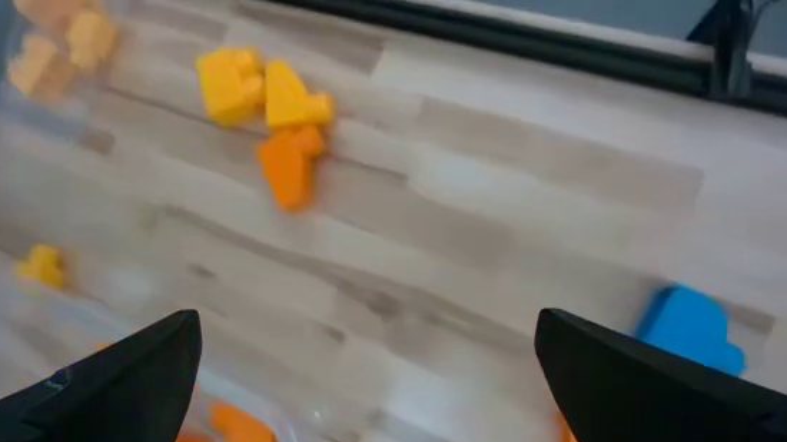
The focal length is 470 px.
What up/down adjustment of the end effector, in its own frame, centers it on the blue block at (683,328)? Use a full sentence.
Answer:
The up/down offset of the blue block at (683,328) from the tool axis, in the end effector's frame, is 3.8 in down.
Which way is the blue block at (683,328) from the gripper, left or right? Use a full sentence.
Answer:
With respect to the fingers, the blue block at (683,328) is located on the right.
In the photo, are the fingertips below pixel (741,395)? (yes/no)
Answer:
No.
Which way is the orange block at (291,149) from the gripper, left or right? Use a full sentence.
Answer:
With respect to the fingers, the orange block at (291,149) is located on the left.
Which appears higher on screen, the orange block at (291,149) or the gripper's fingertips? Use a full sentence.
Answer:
The orange block at (291,149) is higher in the frame.
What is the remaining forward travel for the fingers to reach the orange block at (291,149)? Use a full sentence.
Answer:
Only counting the approach direction, the orange block at (291,149) is forward of the fingertip plane by 12.4 in.
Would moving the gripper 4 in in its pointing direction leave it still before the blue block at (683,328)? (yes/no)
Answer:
yes
